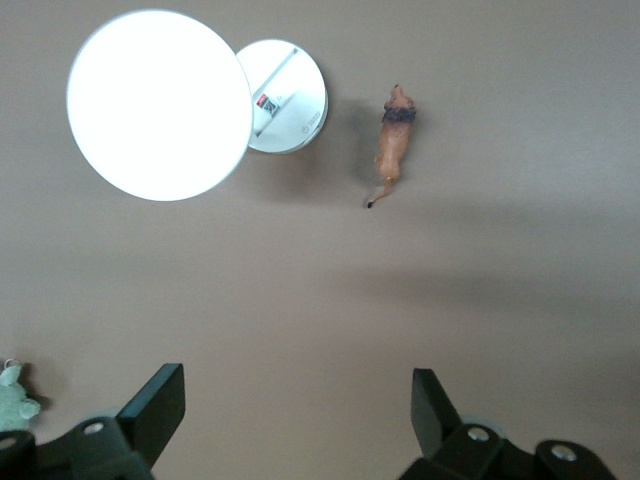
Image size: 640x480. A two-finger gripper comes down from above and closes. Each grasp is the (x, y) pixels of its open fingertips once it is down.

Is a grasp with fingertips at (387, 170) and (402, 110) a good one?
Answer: No

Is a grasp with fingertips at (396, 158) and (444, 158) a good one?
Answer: No

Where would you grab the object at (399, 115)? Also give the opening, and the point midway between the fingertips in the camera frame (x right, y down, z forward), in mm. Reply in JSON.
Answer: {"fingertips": [[369, 144], [417, 147]], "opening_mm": 51, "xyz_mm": [75, -106, 416]}

